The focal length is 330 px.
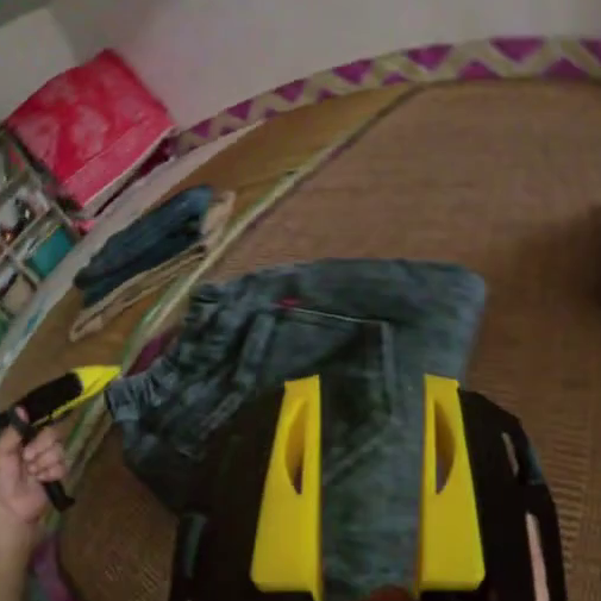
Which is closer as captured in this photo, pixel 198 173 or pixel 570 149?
pixel 570 149

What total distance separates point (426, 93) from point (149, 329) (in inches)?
49.74

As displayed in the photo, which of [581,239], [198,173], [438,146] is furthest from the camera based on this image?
[198,173]

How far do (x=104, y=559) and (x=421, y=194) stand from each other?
0.697 m

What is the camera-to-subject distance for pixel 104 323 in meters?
0.684

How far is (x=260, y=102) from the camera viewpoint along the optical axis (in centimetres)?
196.3

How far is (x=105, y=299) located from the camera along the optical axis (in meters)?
0.694

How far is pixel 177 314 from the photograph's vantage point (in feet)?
1.864

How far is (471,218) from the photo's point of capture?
0.440m

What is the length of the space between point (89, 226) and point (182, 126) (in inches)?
37.81

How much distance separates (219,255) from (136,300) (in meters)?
0.198

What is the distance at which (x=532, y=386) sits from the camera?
0.218 m

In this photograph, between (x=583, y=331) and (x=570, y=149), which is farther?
(x=570, y=149)

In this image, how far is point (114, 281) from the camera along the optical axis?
711mm

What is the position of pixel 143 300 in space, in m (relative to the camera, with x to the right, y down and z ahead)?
(-0.318, -0.011, 0.665)

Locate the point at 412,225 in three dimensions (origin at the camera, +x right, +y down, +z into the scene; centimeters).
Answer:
(15.9, -11.5, 48.0)

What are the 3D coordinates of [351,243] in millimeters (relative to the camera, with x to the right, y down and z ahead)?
(74, -87, 507)

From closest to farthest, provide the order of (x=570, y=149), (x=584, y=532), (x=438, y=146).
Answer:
(x=584, y=532) → (x=570, y=149) → (x=438, y=146)

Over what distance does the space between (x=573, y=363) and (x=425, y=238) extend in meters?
0.271

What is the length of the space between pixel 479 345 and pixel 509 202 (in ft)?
0.959

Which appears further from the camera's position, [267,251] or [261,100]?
[261,100]

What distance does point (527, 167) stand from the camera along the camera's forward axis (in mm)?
499

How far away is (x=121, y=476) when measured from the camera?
1.213ft
